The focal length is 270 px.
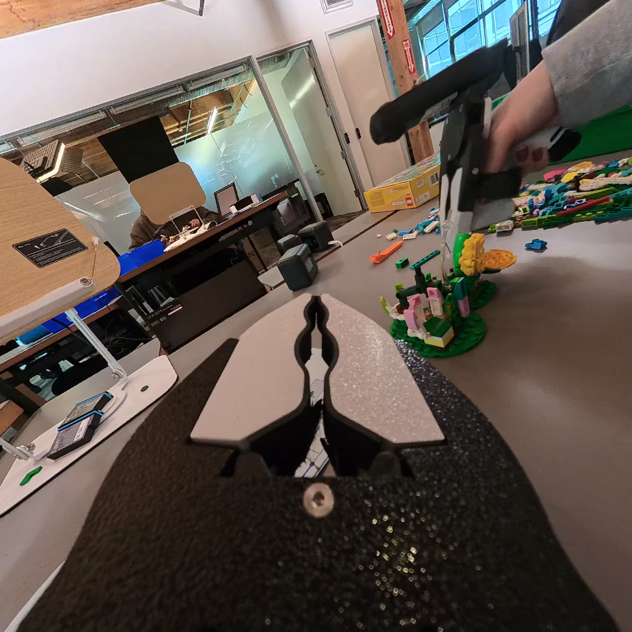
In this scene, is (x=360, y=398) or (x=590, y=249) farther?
(x=590, y=249)

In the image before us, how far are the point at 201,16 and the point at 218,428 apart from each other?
15.638ft

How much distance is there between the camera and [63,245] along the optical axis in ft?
1.26

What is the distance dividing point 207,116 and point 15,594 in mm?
4421

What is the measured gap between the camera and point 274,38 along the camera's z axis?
345.3 cm

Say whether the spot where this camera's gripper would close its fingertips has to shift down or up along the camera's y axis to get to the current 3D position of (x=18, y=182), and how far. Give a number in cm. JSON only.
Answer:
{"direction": "up", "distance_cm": 17.9}

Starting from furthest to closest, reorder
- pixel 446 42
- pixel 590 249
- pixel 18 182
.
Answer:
pixel 446 42 > pixel 18 182 > pixel 590 249

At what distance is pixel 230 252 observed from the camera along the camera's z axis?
173.1 cm

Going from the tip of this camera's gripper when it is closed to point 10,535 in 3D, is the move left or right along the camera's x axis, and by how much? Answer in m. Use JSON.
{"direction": "left", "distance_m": 0.285}

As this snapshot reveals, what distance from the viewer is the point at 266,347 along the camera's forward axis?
91mm

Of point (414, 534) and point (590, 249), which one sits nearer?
point (414, 534)

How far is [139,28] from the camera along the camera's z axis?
2.83 m

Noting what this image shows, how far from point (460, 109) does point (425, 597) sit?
340mm

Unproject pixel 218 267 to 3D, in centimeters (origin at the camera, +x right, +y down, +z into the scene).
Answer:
(-65.0, -32.2, 177.3)

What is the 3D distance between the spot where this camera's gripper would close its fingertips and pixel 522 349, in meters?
0.15

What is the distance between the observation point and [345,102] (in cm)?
411.7

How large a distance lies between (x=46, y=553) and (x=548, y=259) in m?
0.50

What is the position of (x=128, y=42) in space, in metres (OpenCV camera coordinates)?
(-1.991, -2.909, 2.821)

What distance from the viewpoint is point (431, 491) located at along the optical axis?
51 millimetres

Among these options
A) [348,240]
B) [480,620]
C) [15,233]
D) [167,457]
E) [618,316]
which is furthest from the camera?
[348,240]

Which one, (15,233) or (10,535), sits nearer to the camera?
(10,535)

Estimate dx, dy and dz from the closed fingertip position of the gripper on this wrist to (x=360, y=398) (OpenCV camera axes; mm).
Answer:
(12, 32, -70)

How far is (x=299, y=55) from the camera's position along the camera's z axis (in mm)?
3822

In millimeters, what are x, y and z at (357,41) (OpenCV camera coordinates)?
(636, -4158, 4018)

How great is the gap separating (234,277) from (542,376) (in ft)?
1.91

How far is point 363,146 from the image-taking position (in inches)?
174.90

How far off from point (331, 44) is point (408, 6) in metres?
1.50
